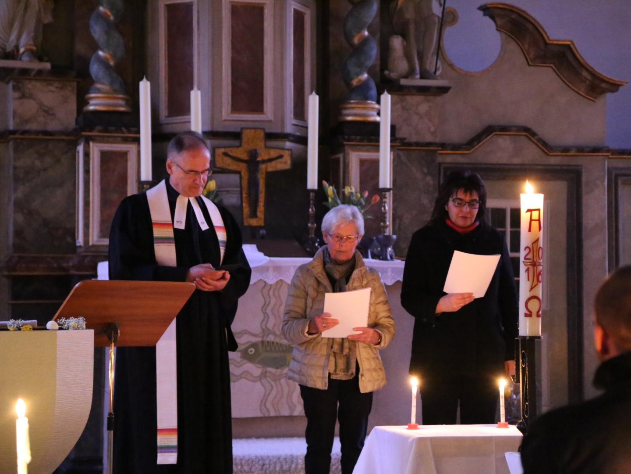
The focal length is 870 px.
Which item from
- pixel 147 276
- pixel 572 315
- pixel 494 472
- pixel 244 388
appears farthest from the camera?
pixel 572 315

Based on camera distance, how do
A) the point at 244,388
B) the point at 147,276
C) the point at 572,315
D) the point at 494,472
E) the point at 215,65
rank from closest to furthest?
the point at 494,472
the point at 147,276
the point at 244,388
the point at 215,65
the point at 572,315

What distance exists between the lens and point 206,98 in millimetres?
6440

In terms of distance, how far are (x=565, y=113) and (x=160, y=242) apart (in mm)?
5070

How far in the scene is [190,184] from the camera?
12.6ft

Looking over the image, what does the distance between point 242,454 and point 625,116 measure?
18.6 ft

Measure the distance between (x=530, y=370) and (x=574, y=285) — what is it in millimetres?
5662

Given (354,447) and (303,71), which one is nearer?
(354,447)

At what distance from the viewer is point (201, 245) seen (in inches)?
158

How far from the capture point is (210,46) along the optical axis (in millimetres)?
6431

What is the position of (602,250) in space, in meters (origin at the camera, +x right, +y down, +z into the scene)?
(2.61, 0.13, 7.87)

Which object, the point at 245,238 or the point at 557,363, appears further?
the point at 557,363

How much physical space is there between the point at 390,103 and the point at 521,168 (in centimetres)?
212

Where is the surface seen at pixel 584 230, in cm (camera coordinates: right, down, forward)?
(244, -6, 784)

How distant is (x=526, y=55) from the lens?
7.83m

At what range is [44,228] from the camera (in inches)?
256

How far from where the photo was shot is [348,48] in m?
7.03

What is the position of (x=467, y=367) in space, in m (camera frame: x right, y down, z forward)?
(0.67, 0.57, 3.81)

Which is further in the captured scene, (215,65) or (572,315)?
(572,315)

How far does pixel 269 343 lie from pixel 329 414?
1495mm

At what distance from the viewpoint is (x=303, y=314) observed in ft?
13.2

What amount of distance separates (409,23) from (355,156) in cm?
132

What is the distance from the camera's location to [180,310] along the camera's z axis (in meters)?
3.66
